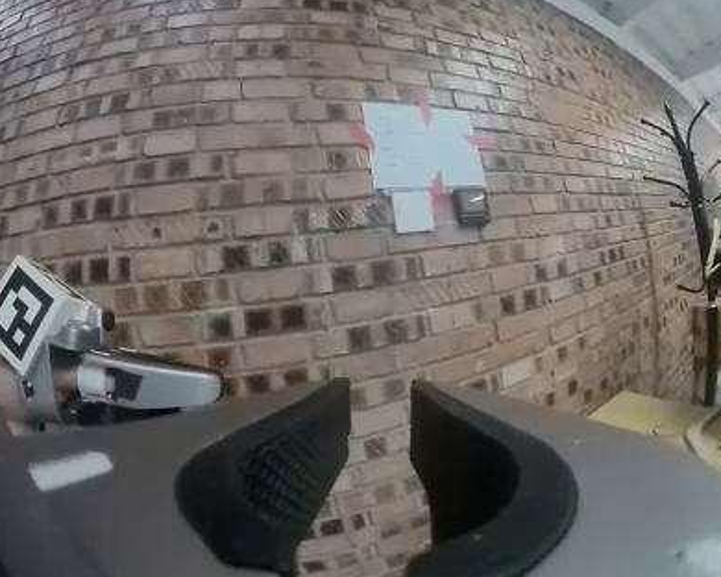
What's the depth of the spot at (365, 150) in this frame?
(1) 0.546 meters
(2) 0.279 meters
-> (1) 0.546 meters
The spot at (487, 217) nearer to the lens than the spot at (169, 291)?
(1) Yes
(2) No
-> (2) No
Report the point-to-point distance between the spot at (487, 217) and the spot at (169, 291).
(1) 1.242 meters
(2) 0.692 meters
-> (2) 0.692 meters
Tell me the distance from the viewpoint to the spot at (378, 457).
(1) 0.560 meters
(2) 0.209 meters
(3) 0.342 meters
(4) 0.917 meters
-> (1) 0.560 meters
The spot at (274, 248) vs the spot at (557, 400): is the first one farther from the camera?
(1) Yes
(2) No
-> (2) No
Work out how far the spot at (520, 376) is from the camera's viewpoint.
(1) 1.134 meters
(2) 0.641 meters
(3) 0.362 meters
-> (2) 0.641 meters
